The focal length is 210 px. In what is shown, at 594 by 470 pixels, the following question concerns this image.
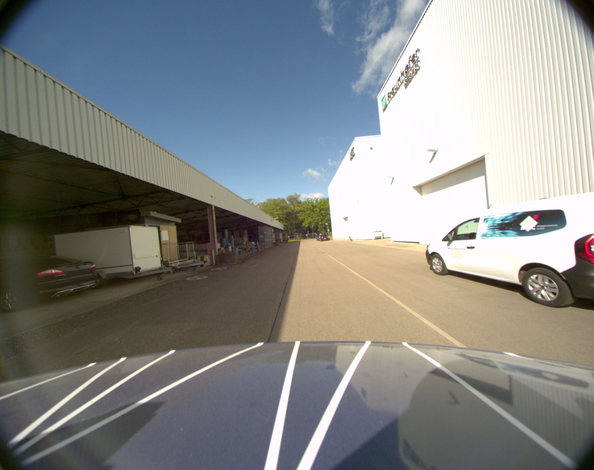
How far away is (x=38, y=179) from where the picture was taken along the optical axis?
30.1ft

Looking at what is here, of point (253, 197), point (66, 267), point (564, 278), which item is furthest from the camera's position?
point (253, 197)

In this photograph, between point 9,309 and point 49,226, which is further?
point 49,226

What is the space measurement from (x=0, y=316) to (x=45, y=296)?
1102 millimetres

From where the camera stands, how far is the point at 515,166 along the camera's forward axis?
27.3ft

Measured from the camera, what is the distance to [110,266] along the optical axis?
321 inches

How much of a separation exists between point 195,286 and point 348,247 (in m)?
16.0

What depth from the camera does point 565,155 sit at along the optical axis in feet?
22.1

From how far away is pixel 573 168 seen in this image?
6.57 m

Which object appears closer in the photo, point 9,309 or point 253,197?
point 9,309

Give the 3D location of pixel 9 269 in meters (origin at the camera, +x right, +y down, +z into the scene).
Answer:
(-7.81, 0.88, 5.66)

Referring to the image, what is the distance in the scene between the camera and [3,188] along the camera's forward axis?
31.1 ft

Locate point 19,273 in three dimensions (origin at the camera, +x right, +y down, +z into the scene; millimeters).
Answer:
(-7503, 972, 5618)

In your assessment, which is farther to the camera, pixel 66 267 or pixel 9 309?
pixel 66 267

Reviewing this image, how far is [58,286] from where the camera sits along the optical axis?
589 centimetres

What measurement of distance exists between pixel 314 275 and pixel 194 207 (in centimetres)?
1647

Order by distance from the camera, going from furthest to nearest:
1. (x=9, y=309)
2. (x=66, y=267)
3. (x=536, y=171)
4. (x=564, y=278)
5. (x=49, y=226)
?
(x=49, y=226), (x=536, y=171), (x=66, y=267), (x=9, y=309), (x=564, y=278)

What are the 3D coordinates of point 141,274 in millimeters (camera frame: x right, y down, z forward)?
(-6407, 1527, 8517)

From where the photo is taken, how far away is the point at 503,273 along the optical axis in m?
4.10

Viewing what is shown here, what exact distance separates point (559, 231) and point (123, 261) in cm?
1195

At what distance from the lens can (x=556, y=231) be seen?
10.8ft

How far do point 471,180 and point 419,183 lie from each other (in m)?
3.85

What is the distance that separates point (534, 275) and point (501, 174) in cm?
759
